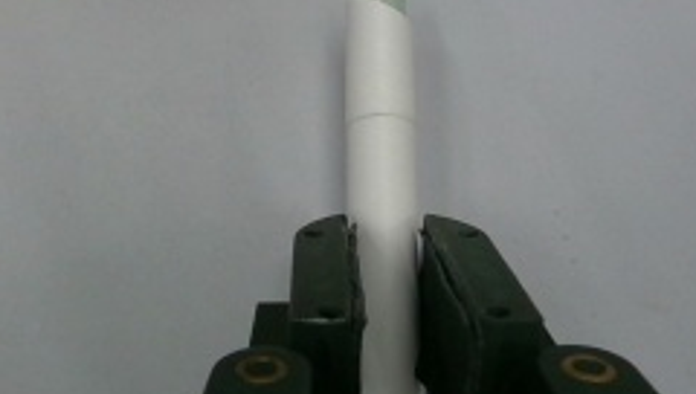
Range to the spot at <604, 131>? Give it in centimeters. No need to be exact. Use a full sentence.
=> Looking through the camera, the spot at <604, 131> is about 13 cm away.
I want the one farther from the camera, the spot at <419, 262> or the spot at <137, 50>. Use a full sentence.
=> Of the spot at <419, 262> and the spot at <137, 50>, the one farther from the camera is the spot at <137, 50>.
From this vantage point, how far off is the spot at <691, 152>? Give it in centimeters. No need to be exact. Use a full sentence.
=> Measured from the camera, the spot at <691, 152> is 13 cm away.
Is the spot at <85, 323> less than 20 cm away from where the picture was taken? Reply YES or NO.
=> YES.
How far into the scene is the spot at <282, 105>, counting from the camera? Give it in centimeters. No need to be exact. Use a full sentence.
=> In camera coordinates, the spot at <282, 105> has a depth of 13 cm.
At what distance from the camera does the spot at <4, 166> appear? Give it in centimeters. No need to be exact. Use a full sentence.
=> The scene depth at the spot at <4, 166> is 12 cm.
